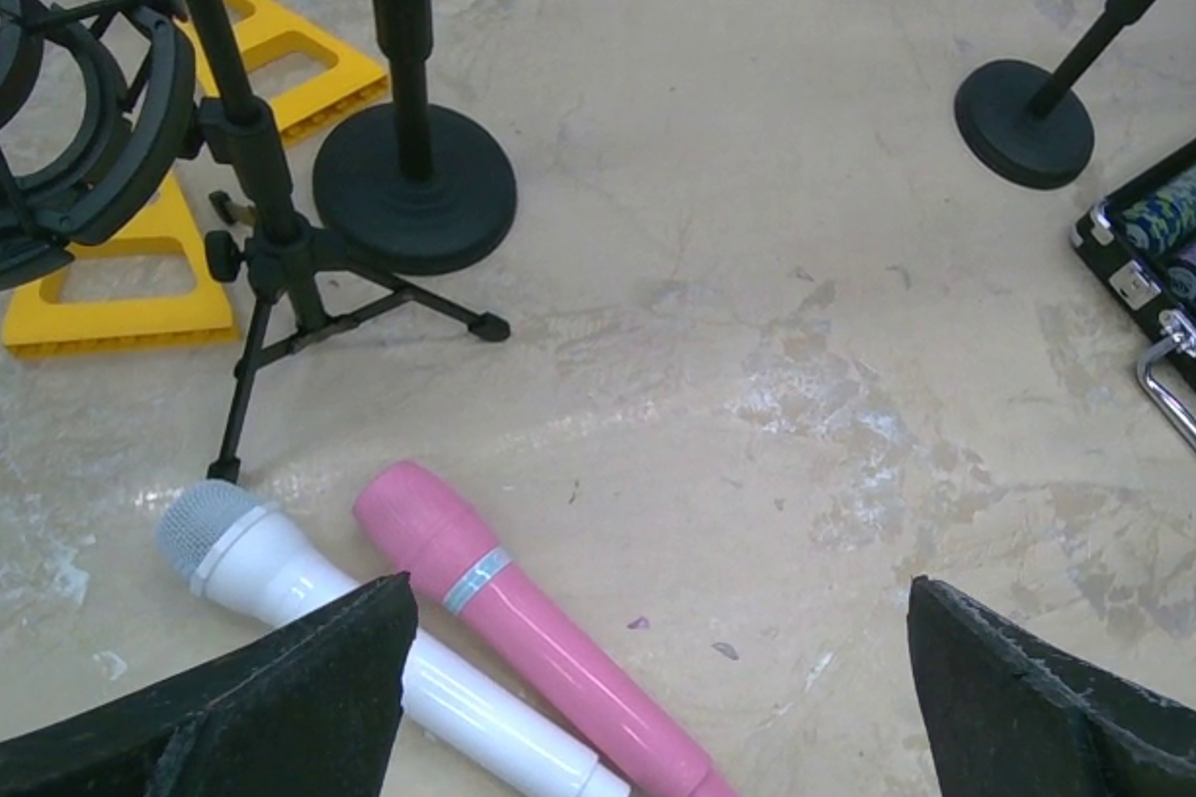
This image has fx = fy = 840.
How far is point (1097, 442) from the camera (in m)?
0.540
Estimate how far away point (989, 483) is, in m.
0.507
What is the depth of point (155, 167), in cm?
17.5
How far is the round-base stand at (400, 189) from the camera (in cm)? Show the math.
Actual size ~ 10.5 cm
Edges: (315, 186), (514, 193)
Apparent size = sqrt((514 - 315)**2 + (193 - 186)**2) = 199 px
Depth = focal length * actual size / apparent size = 840 * 10.5 / 199 = 44.3 cm
